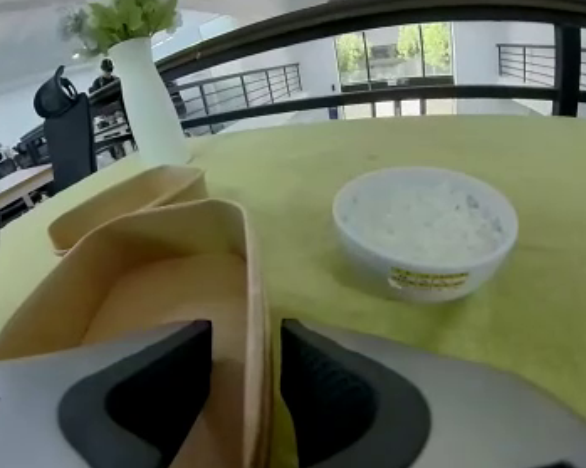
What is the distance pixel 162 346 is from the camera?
77mm

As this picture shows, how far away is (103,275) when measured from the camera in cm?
14.6

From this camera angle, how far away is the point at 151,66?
322 millimetres

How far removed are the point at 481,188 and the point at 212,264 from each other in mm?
178

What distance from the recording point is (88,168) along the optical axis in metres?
0.735

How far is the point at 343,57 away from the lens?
16.209 feet

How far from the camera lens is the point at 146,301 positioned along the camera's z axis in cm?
14.9

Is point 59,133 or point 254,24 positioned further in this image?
point 59,133

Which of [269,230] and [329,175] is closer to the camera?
[269,230]

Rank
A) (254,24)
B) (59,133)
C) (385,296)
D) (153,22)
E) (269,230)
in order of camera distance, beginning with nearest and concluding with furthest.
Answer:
(385,296), (269,230), (153,22), (254,24), (59,133)

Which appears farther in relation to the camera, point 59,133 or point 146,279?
point 59,133

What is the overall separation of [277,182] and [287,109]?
18.14 inches

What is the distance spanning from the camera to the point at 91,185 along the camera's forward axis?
0.429 m

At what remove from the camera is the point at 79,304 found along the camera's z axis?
0.428 feet

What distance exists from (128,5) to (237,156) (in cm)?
29.0

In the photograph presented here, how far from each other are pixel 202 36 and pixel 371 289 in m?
5.720

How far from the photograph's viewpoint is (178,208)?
0.489 ft

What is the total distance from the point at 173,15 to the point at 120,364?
0.471 metres

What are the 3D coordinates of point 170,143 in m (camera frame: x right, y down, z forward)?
(-0.211, -0.156, 0.386)

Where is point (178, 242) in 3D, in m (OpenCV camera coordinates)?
(-0.077, 0.007, 0.161)

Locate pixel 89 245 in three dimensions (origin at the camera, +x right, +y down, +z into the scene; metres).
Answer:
(-0.134, 0.012, 0.138)

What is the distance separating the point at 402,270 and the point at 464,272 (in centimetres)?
2.6

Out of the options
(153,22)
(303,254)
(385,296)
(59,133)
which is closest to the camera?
(385,296)
